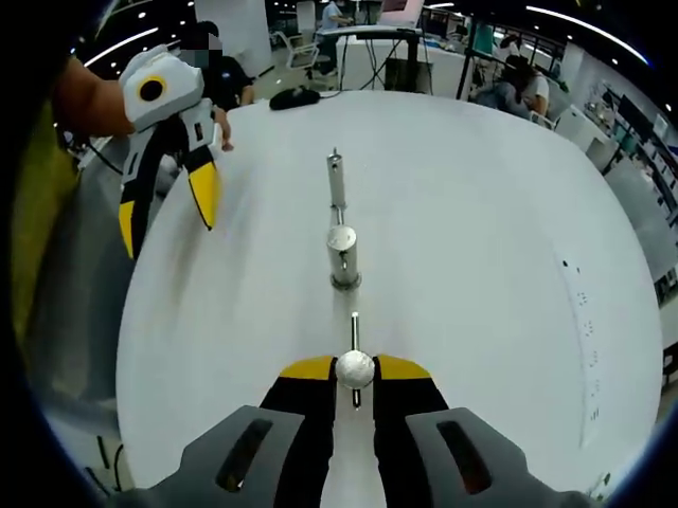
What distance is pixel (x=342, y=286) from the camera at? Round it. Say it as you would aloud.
Nineteen centimetres
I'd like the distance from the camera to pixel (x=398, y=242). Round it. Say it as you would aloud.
Twenty-one centimetres
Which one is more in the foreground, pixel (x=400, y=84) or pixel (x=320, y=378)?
Pixel (x=320, y=378)
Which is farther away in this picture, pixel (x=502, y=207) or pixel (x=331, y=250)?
Pixel (x=502, y=207)
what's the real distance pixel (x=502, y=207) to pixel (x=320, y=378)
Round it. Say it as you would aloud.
Twenty-eight centimetres
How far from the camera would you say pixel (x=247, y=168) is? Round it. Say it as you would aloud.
Twenty-eight centimetres
